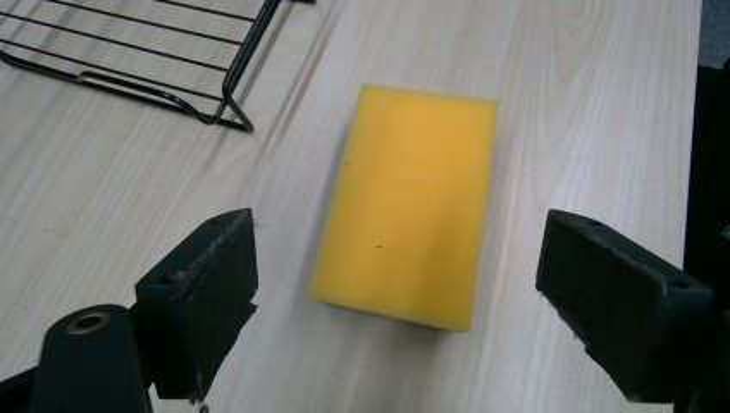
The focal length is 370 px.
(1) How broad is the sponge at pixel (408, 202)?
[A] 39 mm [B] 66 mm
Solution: [B] 66 mm
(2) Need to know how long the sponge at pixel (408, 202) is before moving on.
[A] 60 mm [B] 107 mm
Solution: [B] 107 mm
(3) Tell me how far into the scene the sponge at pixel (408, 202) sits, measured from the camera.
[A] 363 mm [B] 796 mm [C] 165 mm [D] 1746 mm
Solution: [C] 165 mm
